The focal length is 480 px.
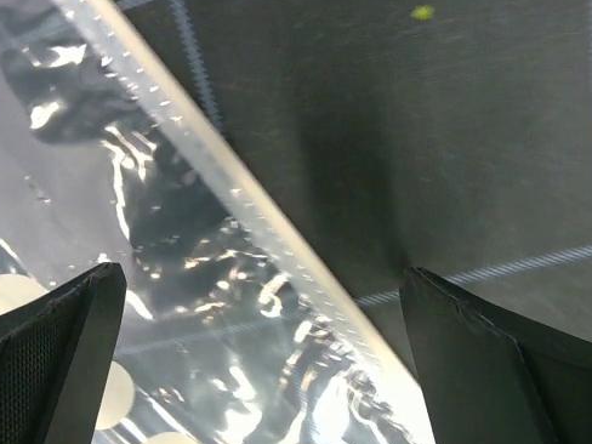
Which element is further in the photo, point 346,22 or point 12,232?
point 12,232

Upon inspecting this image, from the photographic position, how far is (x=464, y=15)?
0.13 m

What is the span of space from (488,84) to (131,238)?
0.387ft

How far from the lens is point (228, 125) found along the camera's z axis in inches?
5.55

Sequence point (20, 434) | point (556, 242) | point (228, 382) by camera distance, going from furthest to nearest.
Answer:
1. point (228, 382)
2. point (556, 242)
3. point (20, 434)

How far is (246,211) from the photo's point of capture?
15.0cm

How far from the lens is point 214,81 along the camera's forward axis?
0.448 ft

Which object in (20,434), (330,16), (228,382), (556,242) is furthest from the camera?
(228,382)

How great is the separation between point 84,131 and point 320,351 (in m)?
0.11

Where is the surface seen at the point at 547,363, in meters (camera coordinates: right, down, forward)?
(0.039, 0.022, 0.075)

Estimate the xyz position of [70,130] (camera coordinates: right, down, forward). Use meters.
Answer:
(-0.069, -0.028, 0.143)

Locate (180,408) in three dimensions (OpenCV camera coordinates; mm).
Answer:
(-44, 70, 177)

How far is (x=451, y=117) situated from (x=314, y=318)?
0.254ft

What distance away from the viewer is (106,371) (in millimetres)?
132

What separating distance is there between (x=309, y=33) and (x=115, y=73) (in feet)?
0.19

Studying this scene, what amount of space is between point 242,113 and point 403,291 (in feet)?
0.24

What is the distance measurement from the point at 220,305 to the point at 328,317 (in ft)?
0.12

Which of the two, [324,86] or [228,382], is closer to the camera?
[324,86]

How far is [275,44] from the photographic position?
13.3 cm

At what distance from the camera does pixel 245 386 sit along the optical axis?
17.3cm

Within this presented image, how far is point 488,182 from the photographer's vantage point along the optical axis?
5.69 inches

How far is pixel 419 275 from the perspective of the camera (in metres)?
0.14
